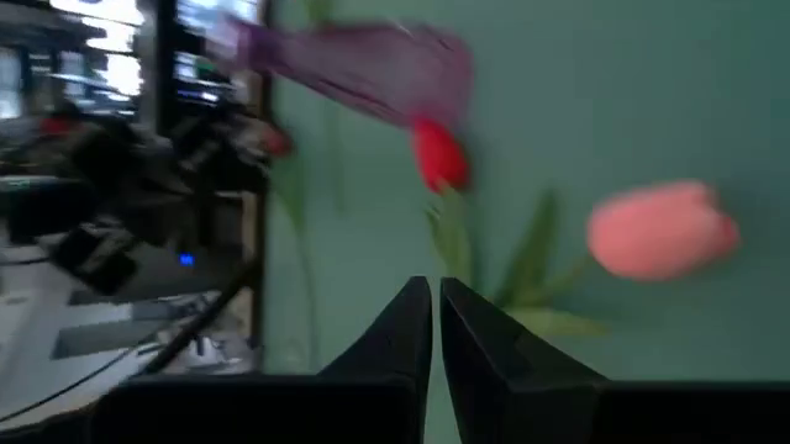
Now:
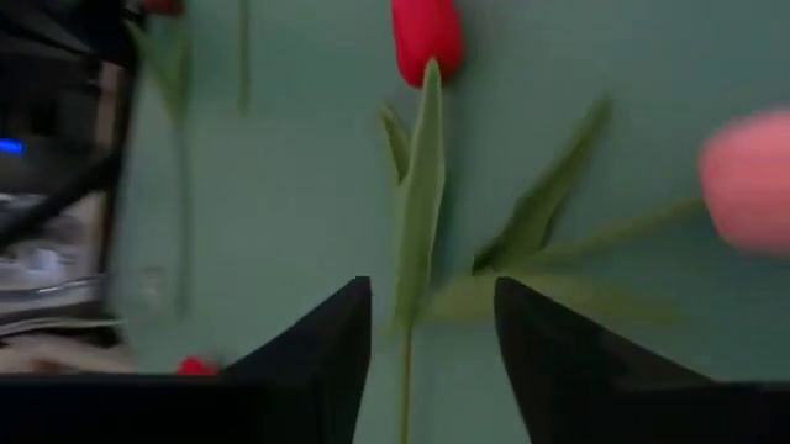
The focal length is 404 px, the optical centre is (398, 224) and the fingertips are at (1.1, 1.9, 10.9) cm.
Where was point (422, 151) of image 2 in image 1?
[451, 235]
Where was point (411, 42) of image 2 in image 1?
[427, 167]
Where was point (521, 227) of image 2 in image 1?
[518, 278]
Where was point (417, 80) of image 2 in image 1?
[437, 190]
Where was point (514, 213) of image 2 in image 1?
[508, 270]
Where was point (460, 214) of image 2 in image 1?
[483, 273]
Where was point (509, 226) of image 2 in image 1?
[506, 278]
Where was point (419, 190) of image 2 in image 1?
[451, 261]
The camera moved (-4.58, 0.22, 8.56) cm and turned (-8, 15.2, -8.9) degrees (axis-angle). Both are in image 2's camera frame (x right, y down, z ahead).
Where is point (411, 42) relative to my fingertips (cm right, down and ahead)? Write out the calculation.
Same point in image 1: (427, 167)
Lens distortion: small
Without the rotation = (427, 167) rotated by (8, -15.2, 8.9) degrees = (332, 104)
Parallax in x = 332 − 411 = -79 px
Pixels from centre = 332 − 398 = -66 px
Depth = (focal length × move right − pixels from centre × move ahead) / parallax = (404 × (-4.58) − (-66) × 8.56) / (-79) = (-1850.32 − (-564.96)) / (-79) = -1285.36 / (-79) = 16.3 cm
Right of the camera = (x − centre x) × depth / focal length = (411 − 398) × 16.3 / 404 = 0.5 cm
Down from the camera = (y − centre y) × depth / focal length = (42 − 224) × 16.3 / 404 = -7.3 cm
Offset = (right, down, depth) − fingertips = (0.5, -7.3, 16.3) − (1.1, 1.9, 10.9) = (-0.6, -9.2, 5.4) cm
Between the fingers? no
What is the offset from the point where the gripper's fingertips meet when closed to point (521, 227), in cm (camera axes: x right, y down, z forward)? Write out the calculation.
Same point in image 1: (518, 278)
Lens distortion: small
Without the rotation = (518, 278) rotated by (8, -15.2, 8.9) degrees = (402, 229)
Parallax in x = 402 − 521 = -119 px
Pixels from centre = 402 − 398 = 4 px
Depth = (focal length × move right − pixels from centre × move ahead) / parallax = (404 × (-4.58) − 4 × 8.56) / (-119) = (-1850.32 − 34.24) / (-119) = -1884.56 / (-119) = 15.8 cm
Right of the camera = (x − centre x) × depth / focal length = (521 − 398) × 15.8 / 404 = 4.8 cm
Down from the camera = (y − centre y) × depth / focal length = (227 − 224) × 15.8 / 404 = 0.1 cm
Offset = (right, down, depth) − fingertips = (4.8, 0.1, 15.8) − (1.1, 1.9, 10.9) = (3.7, -1.8, 4.9) cm
Between the fingers? no
